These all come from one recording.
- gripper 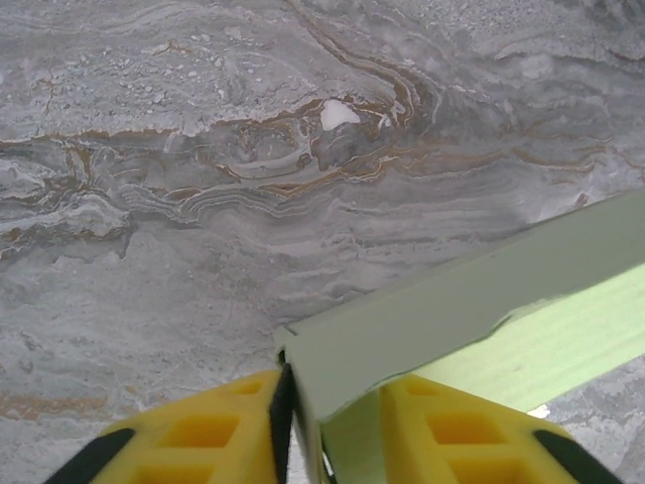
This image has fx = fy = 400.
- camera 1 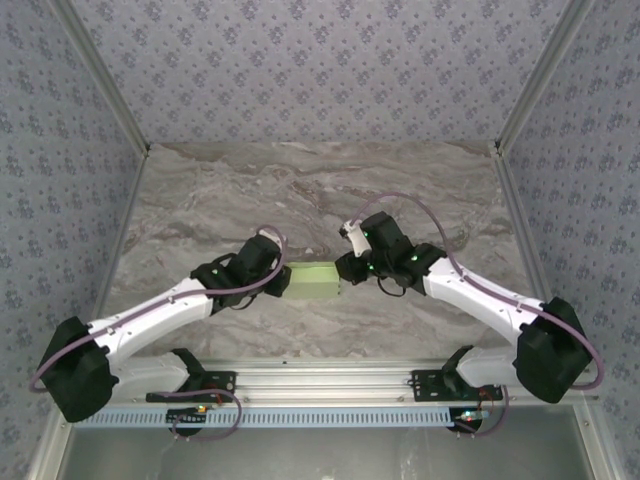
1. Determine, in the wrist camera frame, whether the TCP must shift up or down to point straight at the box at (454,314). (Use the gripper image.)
Up.
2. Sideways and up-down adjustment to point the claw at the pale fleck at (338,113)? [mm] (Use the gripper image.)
3mm right; 41mm up.
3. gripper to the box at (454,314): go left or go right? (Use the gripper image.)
Right.
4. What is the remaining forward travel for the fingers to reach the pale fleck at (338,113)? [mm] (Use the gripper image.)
163mm.
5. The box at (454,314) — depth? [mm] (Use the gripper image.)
90mm.
